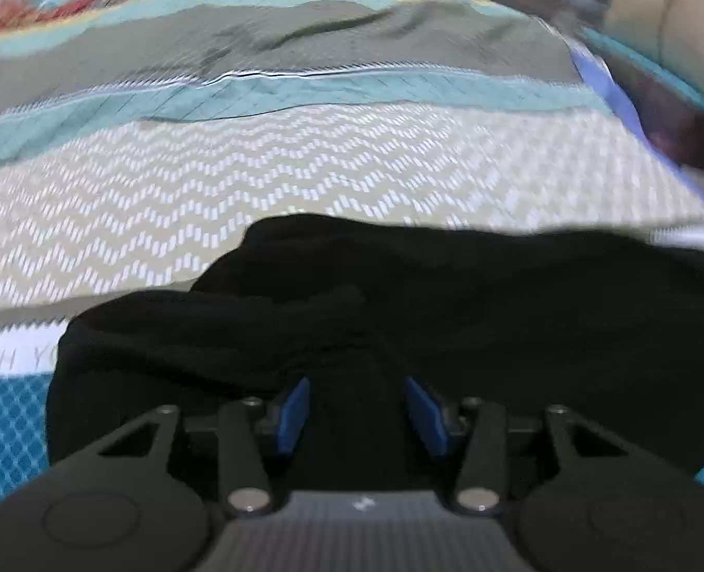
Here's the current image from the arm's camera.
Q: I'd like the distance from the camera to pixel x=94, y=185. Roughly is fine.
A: Approximately 12 inches
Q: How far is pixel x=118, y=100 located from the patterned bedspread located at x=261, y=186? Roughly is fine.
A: Approximately 12 inches
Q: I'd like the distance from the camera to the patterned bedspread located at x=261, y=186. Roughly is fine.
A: Approximately 12 inches
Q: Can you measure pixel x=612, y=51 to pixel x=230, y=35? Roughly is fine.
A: Approximately 31 inches
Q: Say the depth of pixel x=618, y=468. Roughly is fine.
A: Approximately 2 inches
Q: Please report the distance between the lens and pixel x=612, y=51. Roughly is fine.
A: Approximately 23 inches
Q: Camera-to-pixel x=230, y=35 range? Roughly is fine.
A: Approximately 19 inches
